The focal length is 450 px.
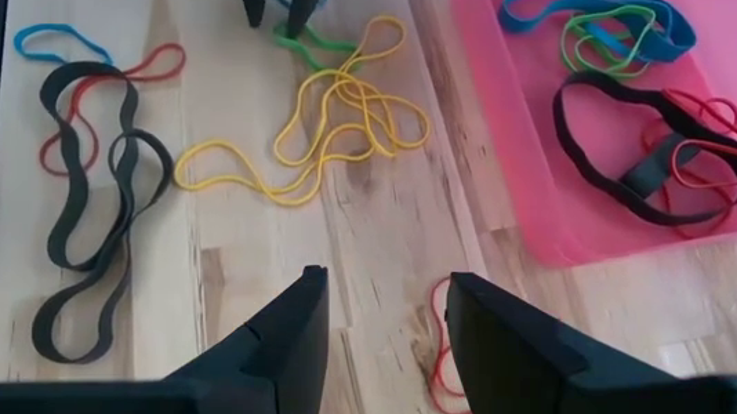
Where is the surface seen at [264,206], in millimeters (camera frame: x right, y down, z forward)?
(-68, 0, 290)

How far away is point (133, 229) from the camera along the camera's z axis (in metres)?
0.281

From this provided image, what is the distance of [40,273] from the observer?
270 mm

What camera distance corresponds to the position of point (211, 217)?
286 mm

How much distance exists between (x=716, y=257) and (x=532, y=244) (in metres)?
0.119

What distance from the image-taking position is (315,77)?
12.72 inches

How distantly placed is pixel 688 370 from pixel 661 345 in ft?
0.061

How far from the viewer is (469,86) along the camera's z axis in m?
0.326

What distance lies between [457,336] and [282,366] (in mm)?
47

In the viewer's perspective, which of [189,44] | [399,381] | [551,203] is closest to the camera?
[551,203]

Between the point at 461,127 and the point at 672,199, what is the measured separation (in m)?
0.145

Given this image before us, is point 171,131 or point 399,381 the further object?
point 171,131

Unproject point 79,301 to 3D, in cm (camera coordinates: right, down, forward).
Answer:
(-17.7, 5.8, 26.5)

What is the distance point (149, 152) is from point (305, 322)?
0.887ft

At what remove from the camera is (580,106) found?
32.3cm

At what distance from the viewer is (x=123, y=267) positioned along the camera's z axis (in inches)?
10.73

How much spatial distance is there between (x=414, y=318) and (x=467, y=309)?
18.6cm

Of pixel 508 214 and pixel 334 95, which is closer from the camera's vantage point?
pixel 508 214

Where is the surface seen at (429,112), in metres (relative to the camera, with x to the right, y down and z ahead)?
(0.043, -0.067, 0.318)

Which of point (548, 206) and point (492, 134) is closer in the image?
point (548, 206)

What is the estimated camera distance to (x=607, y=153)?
31.1cm

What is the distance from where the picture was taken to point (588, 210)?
0.296 metres

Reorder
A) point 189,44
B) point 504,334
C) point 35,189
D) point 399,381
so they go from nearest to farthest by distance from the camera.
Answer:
point 504,334, point 399,381, point 35,189, point 189,44
